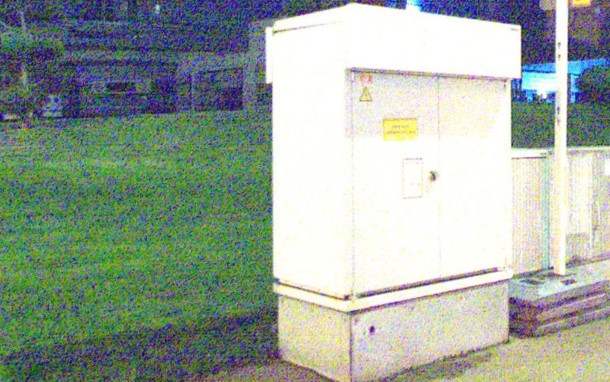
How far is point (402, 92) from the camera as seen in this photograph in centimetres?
416

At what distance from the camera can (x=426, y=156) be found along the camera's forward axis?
13.9 ft

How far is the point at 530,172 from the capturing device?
5338 millimetres

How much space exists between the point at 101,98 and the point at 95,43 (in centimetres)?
1884

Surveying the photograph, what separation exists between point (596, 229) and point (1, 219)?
455 cm

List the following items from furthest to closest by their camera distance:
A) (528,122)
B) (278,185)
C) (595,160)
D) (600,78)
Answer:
(600,78) > (528,122) > (595,160) > (278,185)

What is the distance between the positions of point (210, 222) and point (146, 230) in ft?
2.15

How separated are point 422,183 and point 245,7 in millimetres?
51353

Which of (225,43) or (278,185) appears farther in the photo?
(225,43)

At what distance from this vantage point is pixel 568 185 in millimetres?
5187

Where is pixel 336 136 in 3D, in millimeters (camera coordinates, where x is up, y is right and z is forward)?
(273, 174, 4021)

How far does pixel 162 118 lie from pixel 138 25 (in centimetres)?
3945

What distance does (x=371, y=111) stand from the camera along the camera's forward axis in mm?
4047

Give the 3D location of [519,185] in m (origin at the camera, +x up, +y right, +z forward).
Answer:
(0.03, 1.50, 5.28)

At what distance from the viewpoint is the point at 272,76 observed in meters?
4.48

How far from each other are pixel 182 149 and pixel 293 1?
162 inches

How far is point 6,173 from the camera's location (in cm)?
745

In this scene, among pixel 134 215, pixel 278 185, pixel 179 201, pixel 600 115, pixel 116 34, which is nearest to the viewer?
pixel 278 185

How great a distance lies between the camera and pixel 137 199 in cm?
737

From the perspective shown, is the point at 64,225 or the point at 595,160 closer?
the point at 595,160

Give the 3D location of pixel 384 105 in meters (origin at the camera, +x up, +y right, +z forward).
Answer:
(0.44, 0.43, 4.07)

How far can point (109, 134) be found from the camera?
465 inches

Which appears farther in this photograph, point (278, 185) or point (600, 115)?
point (600, 115)
